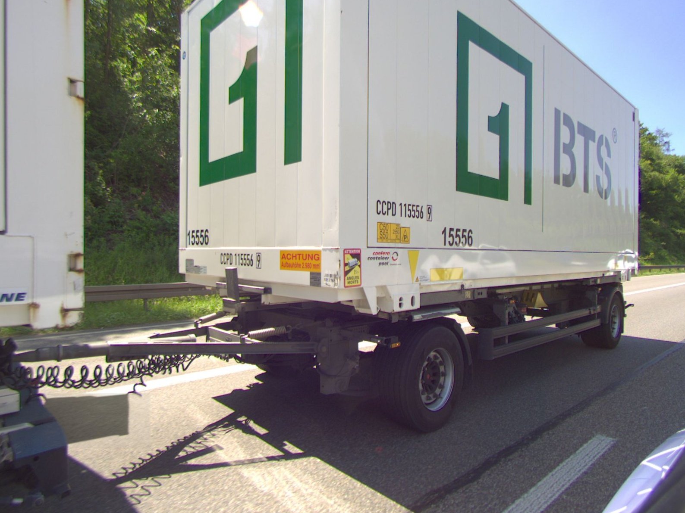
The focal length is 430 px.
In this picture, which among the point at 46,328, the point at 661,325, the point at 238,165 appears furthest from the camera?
the point at 661,325

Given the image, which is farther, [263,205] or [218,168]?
[218,168]

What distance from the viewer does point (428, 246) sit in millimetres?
3465

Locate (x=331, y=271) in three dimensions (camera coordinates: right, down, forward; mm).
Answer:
(-91, 106, 3269)

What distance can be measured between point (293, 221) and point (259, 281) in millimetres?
668

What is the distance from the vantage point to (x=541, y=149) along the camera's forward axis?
16.4 ft

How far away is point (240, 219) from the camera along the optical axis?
429 cm

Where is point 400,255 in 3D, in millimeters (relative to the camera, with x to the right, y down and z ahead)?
(436, -10, 3267)

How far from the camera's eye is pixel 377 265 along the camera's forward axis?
3.03 metres

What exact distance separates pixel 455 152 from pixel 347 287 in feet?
5.09

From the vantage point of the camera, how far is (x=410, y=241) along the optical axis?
3.32 m

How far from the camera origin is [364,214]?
9.94 ft

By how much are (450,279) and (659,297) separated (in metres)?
15.7

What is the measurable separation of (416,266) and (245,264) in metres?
1.74

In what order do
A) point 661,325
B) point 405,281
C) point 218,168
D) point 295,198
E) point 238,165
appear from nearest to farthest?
point 405,281 < point 295,198 < point 238,165 < point 218,168 < point 661,325

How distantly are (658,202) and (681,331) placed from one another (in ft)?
304

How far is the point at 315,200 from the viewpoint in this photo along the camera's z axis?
3420mm

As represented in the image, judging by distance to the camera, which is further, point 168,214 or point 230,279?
point 230,279

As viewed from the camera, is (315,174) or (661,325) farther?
(661,325)

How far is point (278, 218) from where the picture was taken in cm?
379

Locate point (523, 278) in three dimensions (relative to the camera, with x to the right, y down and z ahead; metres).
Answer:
(1.97, 0.22, 4.83)

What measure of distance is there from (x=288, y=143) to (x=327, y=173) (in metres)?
0.59

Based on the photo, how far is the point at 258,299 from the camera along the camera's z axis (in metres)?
3.84
